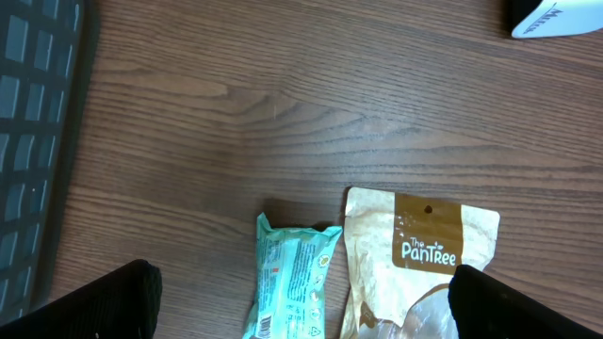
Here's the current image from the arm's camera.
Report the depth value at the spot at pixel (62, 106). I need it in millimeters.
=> 241 mm
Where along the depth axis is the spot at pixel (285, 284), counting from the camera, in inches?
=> 10.8 in
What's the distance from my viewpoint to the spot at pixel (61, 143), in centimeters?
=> 25.5 cm
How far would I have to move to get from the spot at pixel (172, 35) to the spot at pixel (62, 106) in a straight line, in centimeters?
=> 11.1 cm
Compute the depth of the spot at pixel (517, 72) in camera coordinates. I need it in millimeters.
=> 292 mm
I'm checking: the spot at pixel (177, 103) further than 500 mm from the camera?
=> no
